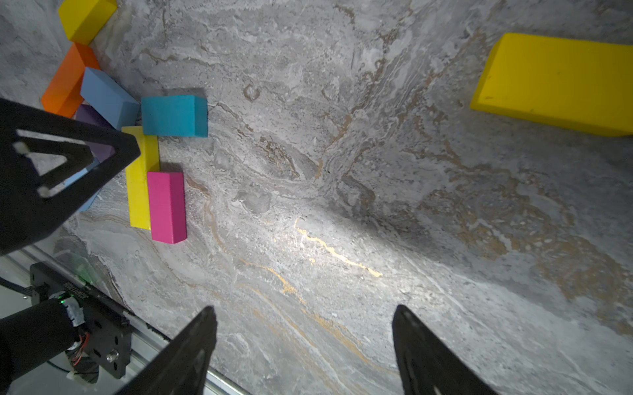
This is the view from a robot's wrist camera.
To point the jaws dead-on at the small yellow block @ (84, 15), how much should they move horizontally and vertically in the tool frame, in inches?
Move the gripper 8.2 inches to the left and 5.3 inches up.
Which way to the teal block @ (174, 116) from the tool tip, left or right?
Easy: left.
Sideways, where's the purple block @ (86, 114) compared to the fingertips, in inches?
Close to 8.6 inches to the left.
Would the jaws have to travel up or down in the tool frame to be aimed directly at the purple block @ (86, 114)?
In the gripper frame, the vertical direction toward the purple block @ (86, 114) is up.
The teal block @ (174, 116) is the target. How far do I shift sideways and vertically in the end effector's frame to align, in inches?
Aligning the claw with the teal block @ (174, 116) in the end effector's frame takes 4.3 inches to the left and 2.4 inches up.
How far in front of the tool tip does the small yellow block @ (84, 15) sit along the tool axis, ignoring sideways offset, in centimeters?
18.9 centimeters along the approach axis.
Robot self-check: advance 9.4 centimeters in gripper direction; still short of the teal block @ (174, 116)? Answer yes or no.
Yes
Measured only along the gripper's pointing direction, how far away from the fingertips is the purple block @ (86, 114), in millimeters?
Estimated 163 millimeters.
